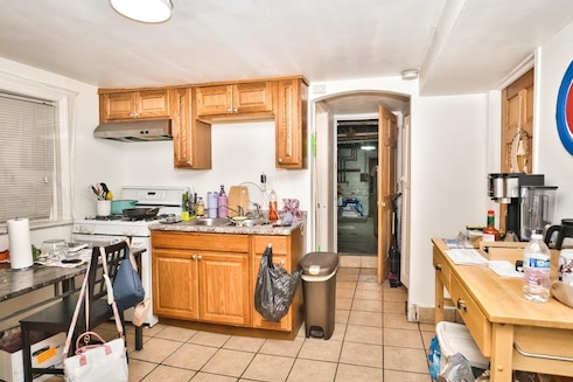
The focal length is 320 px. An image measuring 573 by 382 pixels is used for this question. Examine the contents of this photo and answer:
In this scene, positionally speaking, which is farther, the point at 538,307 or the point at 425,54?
the point at 425,54

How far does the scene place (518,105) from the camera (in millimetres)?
2201

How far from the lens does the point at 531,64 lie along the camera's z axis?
1957mm

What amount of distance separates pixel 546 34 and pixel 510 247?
3.75 ft

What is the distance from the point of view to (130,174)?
12.0 ft

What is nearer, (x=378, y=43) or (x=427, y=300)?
(x=378, y=43)

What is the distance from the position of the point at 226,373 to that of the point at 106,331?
1.31m

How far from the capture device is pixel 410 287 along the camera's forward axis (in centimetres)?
296

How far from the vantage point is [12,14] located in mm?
1843

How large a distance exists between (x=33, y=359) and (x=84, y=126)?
81.0 inches

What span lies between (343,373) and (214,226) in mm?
1504

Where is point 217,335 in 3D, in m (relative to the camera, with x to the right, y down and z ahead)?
(-0.58, 1.23, 2.74)

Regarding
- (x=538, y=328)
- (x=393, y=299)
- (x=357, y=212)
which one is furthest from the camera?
(x=357, y=212)

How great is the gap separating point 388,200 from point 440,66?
2.03 meters

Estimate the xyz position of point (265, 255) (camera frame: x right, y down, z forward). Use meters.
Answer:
(-0.16, 0.49, 2.46)

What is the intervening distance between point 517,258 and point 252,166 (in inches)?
95.9

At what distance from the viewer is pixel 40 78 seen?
9.16 ft

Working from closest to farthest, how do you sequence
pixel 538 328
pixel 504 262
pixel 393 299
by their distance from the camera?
1. pixel 538 328
2. pixel 504 262
3. pixel 393 299

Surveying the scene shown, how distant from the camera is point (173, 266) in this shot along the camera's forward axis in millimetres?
2815

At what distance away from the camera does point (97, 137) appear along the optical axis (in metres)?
3.29

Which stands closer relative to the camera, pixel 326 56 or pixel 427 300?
pixel 326 56

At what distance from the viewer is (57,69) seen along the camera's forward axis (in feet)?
9.15

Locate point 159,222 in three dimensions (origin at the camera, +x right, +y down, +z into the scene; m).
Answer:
(-1.13, 0.28, 2.91)
